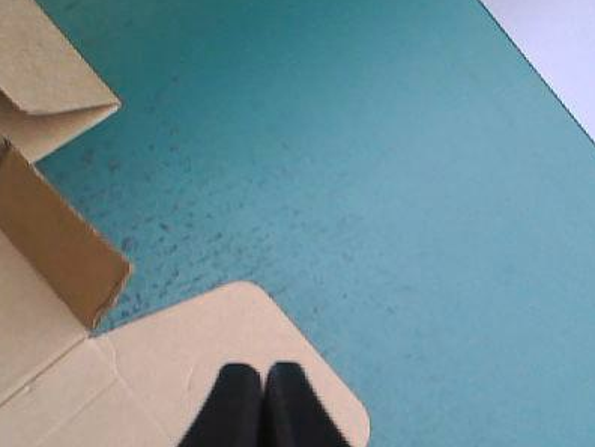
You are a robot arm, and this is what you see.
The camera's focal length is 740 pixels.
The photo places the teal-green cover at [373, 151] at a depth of 50.6 cm.
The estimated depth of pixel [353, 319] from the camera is 46.5 cm.
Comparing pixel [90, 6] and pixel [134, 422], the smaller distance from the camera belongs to pixel [134, 422].
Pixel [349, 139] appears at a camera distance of 50.2 cm.
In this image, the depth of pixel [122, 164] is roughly 43.8 cm.
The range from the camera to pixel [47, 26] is 44.1 cm.
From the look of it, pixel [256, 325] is 44.0 cm from the camera.
